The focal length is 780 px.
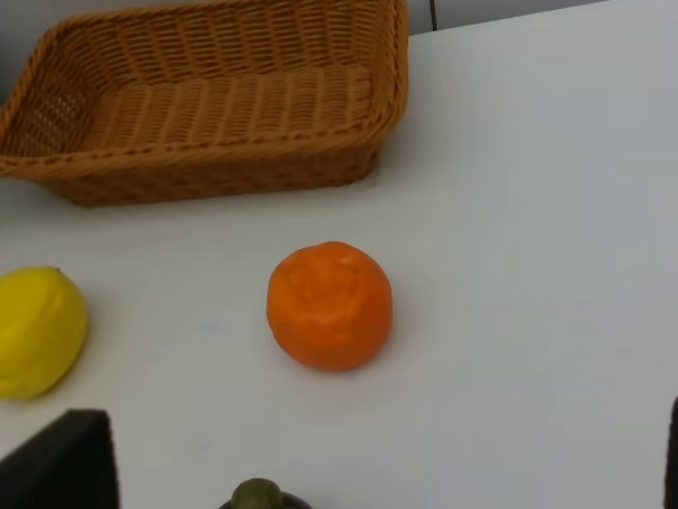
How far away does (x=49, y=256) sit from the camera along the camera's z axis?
551mm

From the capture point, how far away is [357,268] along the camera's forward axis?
1.409 feet

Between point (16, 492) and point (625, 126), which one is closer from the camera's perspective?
point (16, 492)

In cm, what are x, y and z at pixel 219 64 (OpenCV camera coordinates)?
(-10.0, -16.0, 65.9)

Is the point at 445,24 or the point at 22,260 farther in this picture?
the point at 445,24

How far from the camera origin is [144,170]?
0.51 metres

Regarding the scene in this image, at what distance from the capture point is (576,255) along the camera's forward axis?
0.47 metres

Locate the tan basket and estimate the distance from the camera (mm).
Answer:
[198, 166], 501 mm

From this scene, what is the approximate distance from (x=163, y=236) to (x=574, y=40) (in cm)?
34.6

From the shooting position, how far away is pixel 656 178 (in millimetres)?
497

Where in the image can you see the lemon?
(23, 331)

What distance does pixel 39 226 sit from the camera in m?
0.57

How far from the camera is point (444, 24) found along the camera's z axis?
2.267 feet

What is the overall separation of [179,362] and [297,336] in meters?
0.09

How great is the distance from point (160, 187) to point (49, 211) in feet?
0.32

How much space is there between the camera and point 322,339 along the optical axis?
1.362 ft

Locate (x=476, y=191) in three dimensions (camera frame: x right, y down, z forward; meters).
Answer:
(0.092, -0.042, 0.518)

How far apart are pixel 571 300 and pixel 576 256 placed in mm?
33

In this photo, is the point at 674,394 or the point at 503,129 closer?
the point at 674,394
